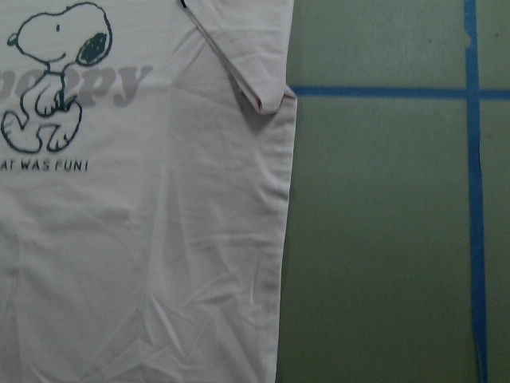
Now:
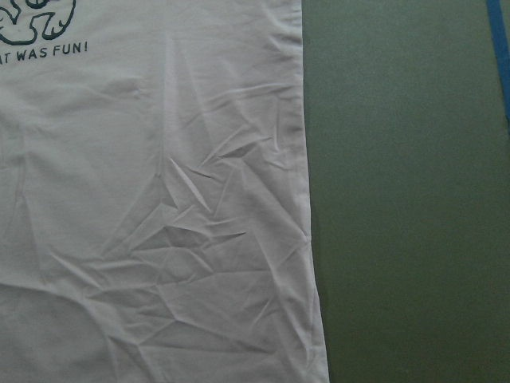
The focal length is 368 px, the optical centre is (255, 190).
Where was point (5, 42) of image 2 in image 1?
[11, 148]
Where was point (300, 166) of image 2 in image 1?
[272, 325]
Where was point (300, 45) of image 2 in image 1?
[286, 201]
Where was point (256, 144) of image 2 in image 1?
[233, 295]
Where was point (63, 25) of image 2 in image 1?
[67, 140]
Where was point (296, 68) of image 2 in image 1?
[279, 224]
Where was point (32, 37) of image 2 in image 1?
[37, 147]
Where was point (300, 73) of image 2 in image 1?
[282, 229]
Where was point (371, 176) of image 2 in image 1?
[333, 345]
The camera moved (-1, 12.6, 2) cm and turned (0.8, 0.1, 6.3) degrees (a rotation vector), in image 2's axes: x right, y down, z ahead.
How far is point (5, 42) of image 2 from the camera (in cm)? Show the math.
Same point in image 1: (11, 148)
Lens distortion: small
Without the rotation = (11, 148) rotated by (-0.8, -0.1, -6.3) degrees = (7, 180)
Disparity in y = 180 − 42 = 138 px
Pixels from centre = 180 − 190 = -10 px
Depth = (focal length × move down − pixels from centre × move ahead) / disparity = (368 × 12.6 − (-10) × 2) / 138 = (4636.8 − (-20)) / 138 = 4656.8 / 138 = 33.7 cm
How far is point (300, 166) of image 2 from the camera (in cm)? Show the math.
Same point in image 1: (272, 325)
Lens distortion: small
Without the rotation = (272, 325) rotated by (-0.8, -0.1, -6.3) degrees = (287, 328)
Disparity in y = 328 − 166 = 162 px
Pixels from centre = 328 − 190 = 138 px
Depth = (focal length × move down − pixels from centre × move ahead) / disparity = (368 × 12.6 − 138 × 2) / 162 = (4636.8 − 276) / 162 = 4360.8 / 162 = 26.9 cm
